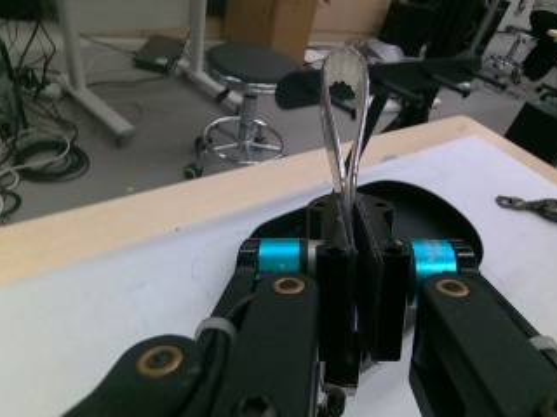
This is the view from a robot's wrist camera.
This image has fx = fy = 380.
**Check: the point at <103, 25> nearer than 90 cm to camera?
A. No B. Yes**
A

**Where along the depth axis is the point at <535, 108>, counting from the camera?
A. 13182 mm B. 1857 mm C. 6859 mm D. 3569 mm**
B

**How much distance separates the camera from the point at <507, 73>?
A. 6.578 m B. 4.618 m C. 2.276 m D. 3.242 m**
D

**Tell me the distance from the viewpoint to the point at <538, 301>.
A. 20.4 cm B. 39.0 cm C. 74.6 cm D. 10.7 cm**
B

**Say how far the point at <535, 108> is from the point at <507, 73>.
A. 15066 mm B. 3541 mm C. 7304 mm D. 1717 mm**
D

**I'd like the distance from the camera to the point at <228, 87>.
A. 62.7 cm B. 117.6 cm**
B

